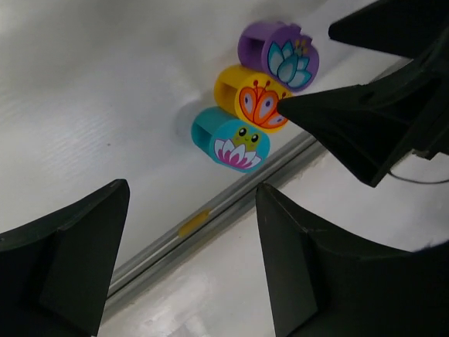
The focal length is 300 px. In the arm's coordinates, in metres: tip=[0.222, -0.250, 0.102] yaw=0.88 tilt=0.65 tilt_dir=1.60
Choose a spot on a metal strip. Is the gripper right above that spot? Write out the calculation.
Metal strip: pixel (171, 248)
Spot straight below the gripper: (130, 125)
Gap right in the image ~ 0.030 m
Gap up in the image ~ -0.140 m
Image right, in the arm's axes = (cos(yaw), sin(yaw)) = (cos(0.88), sin(0.88)) = (0.637, 0.771)
Image up, in the arm's axes = (-sin(yaw), cos(yaw)) = (-0.771, 0.637)
Move = gap right * image right + gap up * image up = 0.030 * (0.637, 0.771) + (-0.140) * (-0.771, 0.637) = (0.127, -0.066) m
New position = tip + move = (0.222, -0.250) + (0.127, -0.066) = (0.349, -0.316) m
Length of the move = sqrt(0.127**2 + (-0.066)**2) = 0.143 m
Lined up (within 0.02 m)? 0.143 >= 0.02, so no
